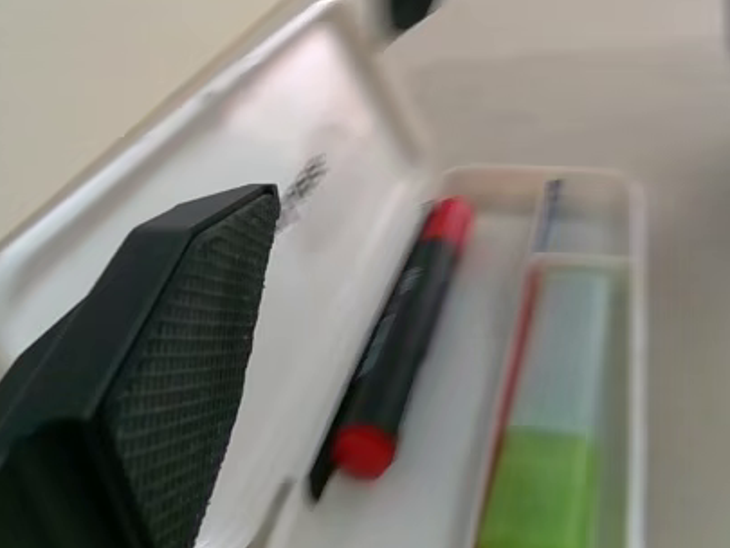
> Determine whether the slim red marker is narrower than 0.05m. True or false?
True.
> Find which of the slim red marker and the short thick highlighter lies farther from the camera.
The slim red marker.
